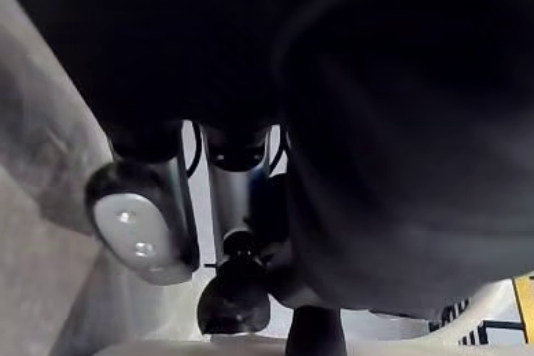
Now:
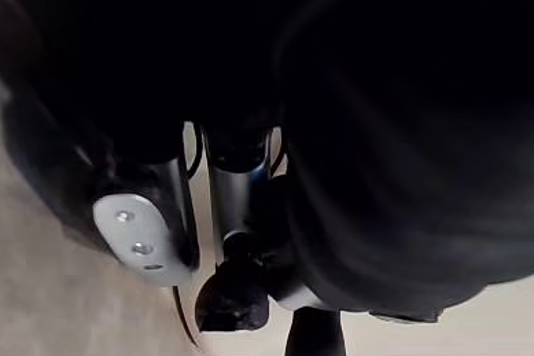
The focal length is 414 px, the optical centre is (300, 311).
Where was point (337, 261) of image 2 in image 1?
on the gripper
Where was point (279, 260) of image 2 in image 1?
on the gripper
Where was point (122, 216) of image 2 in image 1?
on the gripper
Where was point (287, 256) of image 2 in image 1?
on the gripper
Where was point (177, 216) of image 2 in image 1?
on the gripper
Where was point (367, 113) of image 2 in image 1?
on the gripper
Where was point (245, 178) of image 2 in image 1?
on the gripper
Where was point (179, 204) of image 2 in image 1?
on the gripper
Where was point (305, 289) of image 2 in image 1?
on the gripper
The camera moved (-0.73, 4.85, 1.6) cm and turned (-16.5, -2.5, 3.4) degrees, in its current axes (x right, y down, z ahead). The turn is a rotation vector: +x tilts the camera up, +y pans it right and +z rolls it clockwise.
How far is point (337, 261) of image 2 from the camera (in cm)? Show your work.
Match in image 1: it moves with the camera, so can't triangulate
Estimated depth ≈ 6.7 cm
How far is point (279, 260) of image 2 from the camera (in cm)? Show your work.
Match in image 1: it moves with the camera, so can't triangulate
Estimated depth ≈ 9.7 cm
